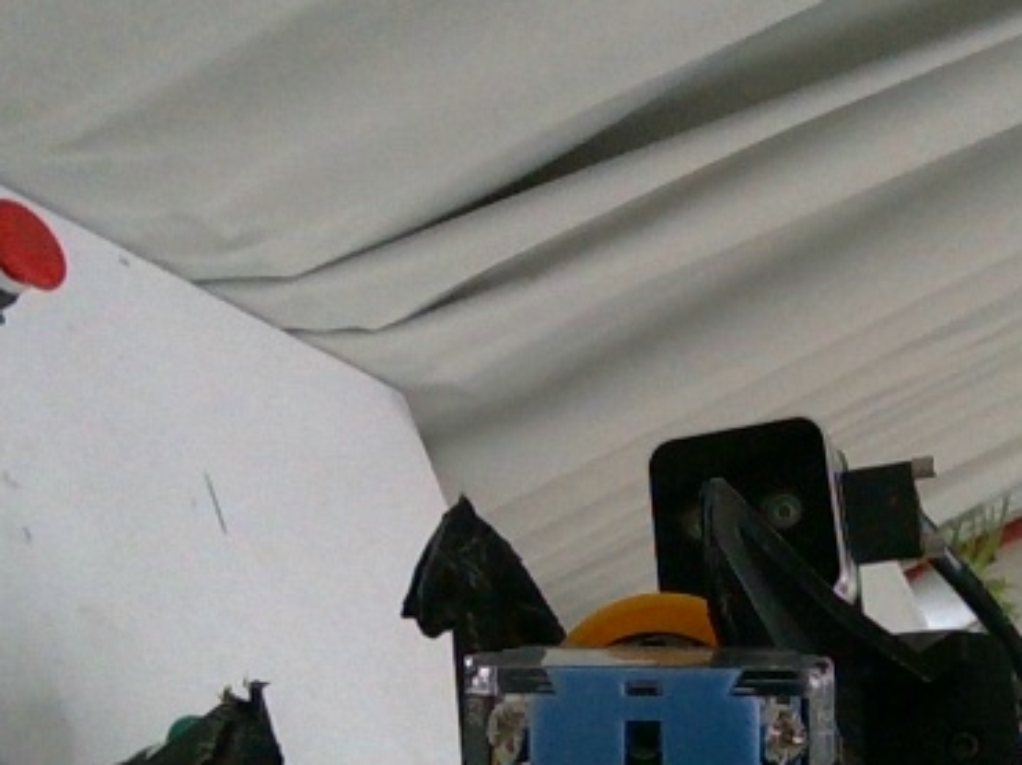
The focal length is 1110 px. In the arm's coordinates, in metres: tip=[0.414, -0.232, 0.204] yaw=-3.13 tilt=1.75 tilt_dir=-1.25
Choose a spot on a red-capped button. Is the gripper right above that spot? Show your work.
Red-capped button: at (26, 252)
Spot straight below the gripper: (711, 708)
Gap right in the image ≈ -0.157 m
Gap up in the image ≈ 0.329 m
Image right, in the arm's axes = (cos(yaw), sin(yaw)) = (cos(-3.13), sin(-3.13)) = (-1.000, -0.012)
Image up, in the arm's axes = (-sin(yaw), cos(yaw)) = (0.012, -1.000)
Move = gap right × image right + gap up × image up = -0.157 × (-1.000, -0.012) + 0.329 × (0.012, -1.000) = (0.161, -0.327) m
Target = tip + move = (0.414, -0.232) + (0.161, -0.327) = (0.575, -0.559) m
Length of the move = √(0.161² + (-0.327)²) = 0.364 m
Lined up (within 0.02 m)? 0.364 ≥ 0.02, so no
